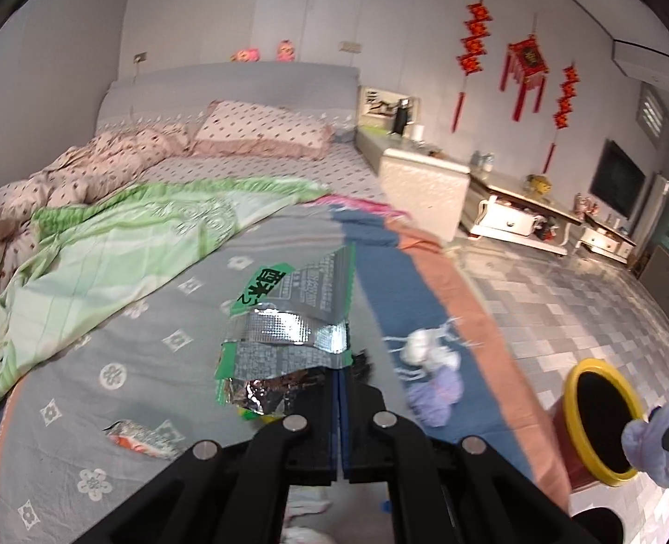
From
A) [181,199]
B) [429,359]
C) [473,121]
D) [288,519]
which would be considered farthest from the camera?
[473,121]

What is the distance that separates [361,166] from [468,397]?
118.3 centimetres

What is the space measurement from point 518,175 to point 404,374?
289.8cm

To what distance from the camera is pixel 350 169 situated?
1.255 m

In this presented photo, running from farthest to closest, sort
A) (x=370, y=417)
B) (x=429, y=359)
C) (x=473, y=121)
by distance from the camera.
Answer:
1. (x=473, y=121)
2. (x=429, y=359)
3. (x=370, y=417)

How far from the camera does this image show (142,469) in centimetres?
20.5

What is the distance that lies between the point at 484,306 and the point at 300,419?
1.798 ft

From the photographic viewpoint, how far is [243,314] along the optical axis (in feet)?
0.354

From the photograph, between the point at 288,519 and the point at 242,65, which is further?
the point at 242,65

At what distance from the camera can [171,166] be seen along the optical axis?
1171 mm

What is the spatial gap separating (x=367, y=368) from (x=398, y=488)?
0.318 meters

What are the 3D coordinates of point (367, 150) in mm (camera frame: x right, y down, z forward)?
(174, -655, 1435)

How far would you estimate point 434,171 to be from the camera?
1.199m

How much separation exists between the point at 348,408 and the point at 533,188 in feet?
9.987

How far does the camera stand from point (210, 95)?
151.6 cm

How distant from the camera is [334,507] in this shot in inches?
8.44

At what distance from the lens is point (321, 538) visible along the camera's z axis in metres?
0.182

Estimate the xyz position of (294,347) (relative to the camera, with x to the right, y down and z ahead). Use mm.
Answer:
(-14, 27, 100)

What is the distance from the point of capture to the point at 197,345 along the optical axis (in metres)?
0.369

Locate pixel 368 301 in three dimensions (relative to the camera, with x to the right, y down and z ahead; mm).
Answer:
(58, 50, 480)

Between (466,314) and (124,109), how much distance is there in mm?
2385

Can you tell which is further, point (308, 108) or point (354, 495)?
point (308, 108)

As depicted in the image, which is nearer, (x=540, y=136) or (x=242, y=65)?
(x=242, y=65)
